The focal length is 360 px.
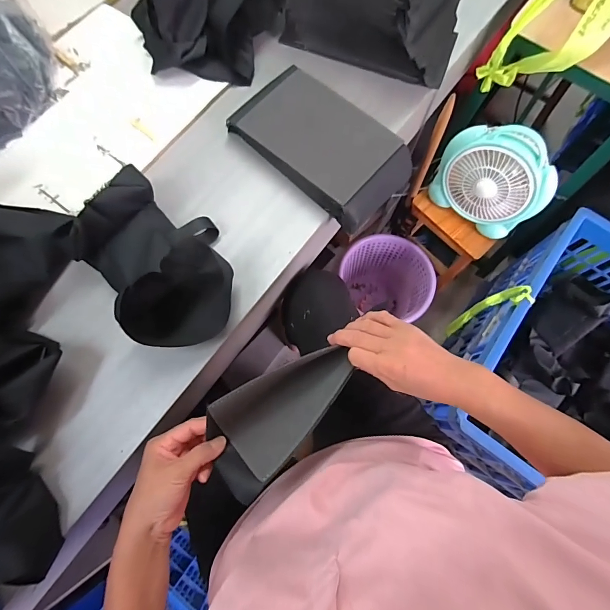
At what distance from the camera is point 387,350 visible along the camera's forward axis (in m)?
0.386

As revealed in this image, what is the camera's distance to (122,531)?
36.2 cm

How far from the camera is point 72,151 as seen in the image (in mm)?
585

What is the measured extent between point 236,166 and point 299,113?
0.447 feet

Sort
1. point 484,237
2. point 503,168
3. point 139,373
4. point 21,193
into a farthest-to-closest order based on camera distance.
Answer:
point 484,237 → point 503,168 → point 21,193 → point 139,373

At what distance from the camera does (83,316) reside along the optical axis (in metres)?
0.516

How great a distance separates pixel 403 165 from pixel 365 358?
13.93 inches

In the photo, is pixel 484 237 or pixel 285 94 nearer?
pixel 285 94

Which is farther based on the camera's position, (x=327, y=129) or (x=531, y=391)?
(x=531, y=391)

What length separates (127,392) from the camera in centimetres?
49.9

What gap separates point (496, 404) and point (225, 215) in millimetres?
459

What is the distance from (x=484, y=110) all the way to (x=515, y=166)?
83.1cm

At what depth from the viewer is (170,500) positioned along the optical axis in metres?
0.374

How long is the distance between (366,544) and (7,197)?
2.217ft

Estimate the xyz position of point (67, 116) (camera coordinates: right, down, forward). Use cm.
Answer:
(-40.0, -31.8, 60.7)

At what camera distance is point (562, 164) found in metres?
1.175

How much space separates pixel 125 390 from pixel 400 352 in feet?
1.235

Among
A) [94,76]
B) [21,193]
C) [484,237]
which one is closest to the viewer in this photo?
[21,193]

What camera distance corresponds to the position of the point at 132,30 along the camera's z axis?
2.135 feet

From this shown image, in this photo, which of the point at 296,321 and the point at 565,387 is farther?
the point at 565,387

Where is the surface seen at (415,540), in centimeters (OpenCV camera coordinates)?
(8.0, 17.0, 26.0)

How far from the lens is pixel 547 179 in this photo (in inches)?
28.30

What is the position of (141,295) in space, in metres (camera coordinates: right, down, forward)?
(-0.197, -0.011, 0.434)
